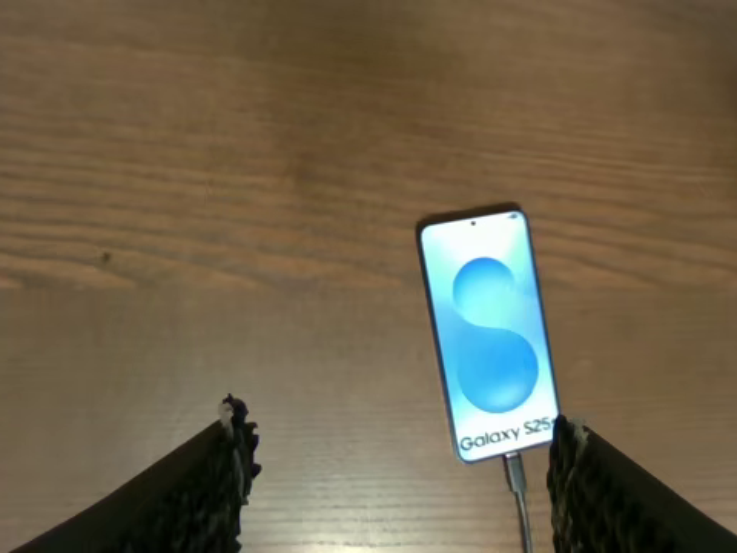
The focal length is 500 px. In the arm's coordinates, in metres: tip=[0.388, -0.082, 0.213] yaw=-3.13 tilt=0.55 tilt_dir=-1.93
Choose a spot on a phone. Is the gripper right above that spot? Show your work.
Phone: pixel (473, 243)
Spot straight below the gripper: (326, 347)
Error right in the image ≈ 0.091 m
Error up in the image ≈ 0.067 m
Image right, in the arm's axes = (cos(yaw), sin(yaw)) = (cos(-3.13), sin(-3.13)) = (-1.000, -0.012)
Image up, in the arm's axes = (-sin(yaw), cos(yaw)) = (0.012, -1.000)
Move = error right × image right + error up × image up = 0.091 × (-1.000, -0.012) + 0.067 × (0.012, -1.000) = (-0.090, -0.068) m
Goal = tip + move = (0.388, -0.082) + (-0.090, -0.068) = (0.298, -0.150) m
Distance to move = √((-0.090)² + (-0.068)²) = 0.113 m
Lined up (within 0.02 m)? 0.113 ≥ 0.02, so no
